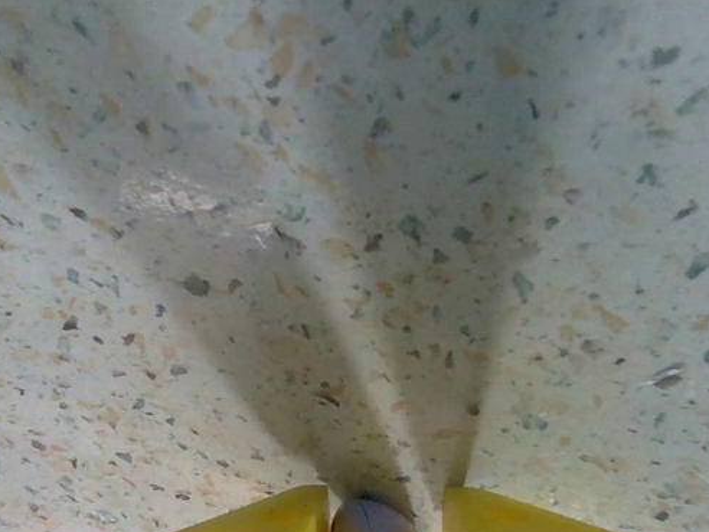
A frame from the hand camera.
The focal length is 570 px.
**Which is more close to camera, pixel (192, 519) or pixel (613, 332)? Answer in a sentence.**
The nearer one is pixel (613, 332).

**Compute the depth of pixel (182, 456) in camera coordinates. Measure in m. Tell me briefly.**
Around 0.095 m.

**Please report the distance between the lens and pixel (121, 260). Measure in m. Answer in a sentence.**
It's roughly 0.076 m from the lens.

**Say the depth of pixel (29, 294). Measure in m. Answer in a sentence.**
Pixel (29, 294) sits about 0.083 m away.

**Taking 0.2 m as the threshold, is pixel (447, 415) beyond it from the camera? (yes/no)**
No

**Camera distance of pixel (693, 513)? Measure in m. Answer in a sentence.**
I'd estimate 0.080 m.

